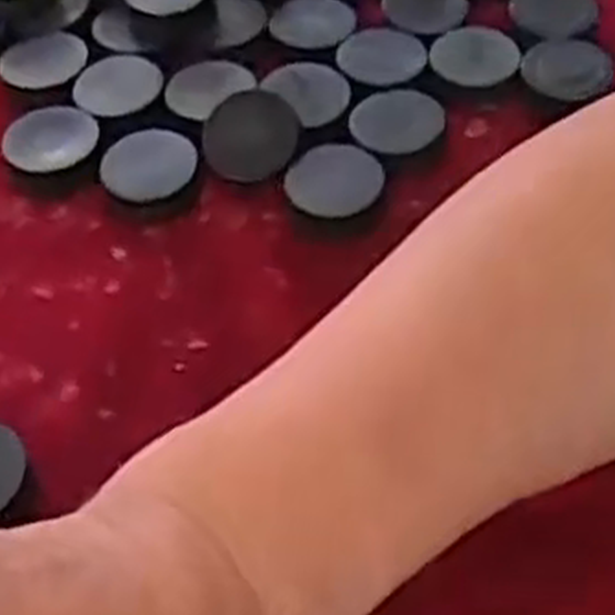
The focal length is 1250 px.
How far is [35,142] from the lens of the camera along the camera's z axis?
428 mm

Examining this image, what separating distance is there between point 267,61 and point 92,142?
0.073 metres

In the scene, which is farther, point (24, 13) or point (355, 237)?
point (24, 13)

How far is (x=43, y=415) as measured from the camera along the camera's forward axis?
374mm

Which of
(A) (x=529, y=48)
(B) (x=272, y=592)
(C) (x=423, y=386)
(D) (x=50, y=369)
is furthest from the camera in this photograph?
(A) (x=529, y=48)

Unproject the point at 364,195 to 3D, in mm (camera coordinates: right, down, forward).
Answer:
(19, -37, 410)

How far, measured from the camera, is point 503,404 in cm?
28.2

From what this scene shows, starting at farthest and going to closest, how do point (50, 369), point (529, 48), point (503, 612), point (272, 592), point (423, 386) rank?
1. point (529, 48)
2. point (50, 369)
3. point (503, 612)
4. point (423, 386)
5. point (272, 592)

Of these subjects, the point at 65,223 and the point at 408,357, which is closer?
the point at 408,357

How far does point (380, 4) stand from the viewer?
1.534 feet

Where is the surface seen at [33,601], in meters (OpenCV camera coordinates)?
(-0.048, 0.051, 0.227)

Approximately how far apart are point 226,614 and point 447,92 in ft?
0.795

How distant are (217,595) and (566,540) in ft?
0.369

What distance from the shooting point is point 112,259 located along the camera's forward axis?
0.412 m

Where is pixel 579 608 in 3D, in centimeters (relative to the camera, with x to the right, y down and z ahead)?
(6.8, 7.5, 31.9)

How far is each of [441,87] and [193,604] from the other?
0.810 ft

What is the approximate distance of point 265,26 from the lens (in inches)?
18.29

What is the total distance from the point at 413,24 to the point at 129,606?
0.925 ft

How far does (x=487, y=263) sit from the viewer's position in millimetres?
303

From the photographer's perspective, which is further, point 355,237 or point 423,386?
point 355,237

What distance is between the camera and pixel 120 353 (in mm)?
389

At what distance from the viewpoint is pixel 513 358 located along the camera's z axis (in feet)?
0.937
